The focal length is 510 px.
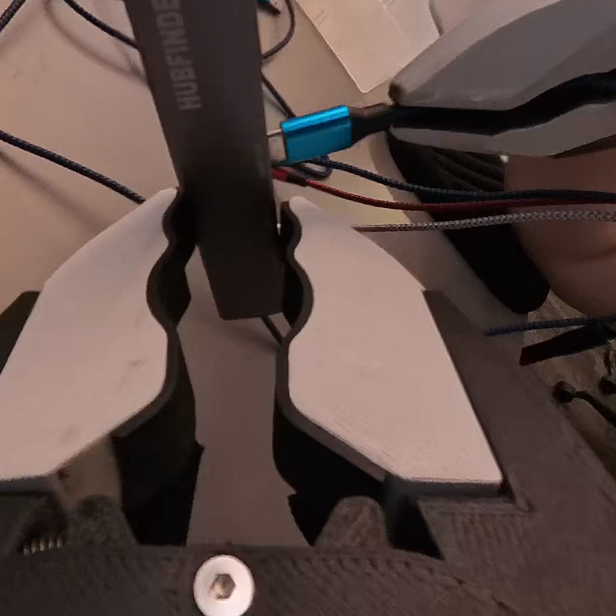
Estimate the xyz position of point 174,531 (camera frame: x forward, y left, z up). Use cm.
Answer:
(18.0, 4.7, -7.4)

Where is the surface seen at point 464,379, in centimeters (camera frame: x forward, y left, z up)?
(8.3, -2.2, -1.0)

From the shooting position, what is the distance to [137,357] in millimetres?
79

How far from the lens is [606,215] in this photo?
0.213 metres

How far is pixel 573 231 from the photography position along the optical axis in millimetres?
376

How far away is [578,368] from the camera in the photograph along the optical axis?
2198 mm

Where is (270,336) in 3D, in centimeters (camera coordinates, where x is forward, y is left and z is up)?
(23.5, 2.0, -1.1)

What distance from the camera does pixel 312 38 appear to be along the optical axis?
34.5 cm

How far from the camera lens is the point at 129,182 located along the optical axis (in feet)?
0.675

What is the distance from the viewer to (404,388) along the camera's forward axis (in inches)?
3.15

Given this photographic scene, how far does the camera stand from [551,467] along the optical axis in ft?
0.240

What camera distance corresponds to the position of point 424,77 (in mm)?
102
